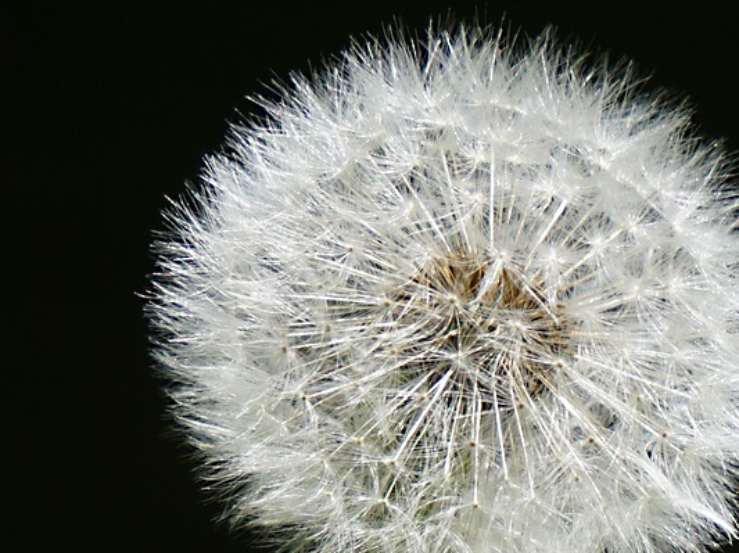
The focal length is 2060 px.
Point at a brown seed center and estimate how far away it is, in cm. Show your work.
Pixel: (483, 329)
Opposite edges: (404, 284), (558, 367)
Span in pixels = √((558 - 404)² + (367 - 284)²) = 175 px
Physical span ≈ 1.2 cm
Distance = focal length · physical span / span in pixels = 2060 · 1.2 / 175 = 14.1 cm
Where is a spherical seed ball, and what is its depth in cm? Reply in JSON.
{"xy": [476, 329], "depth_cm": 13.8}
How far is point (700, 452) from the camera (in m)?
0.144
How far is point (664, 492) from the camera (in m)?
0.142
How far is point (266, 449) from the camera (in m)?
0.140
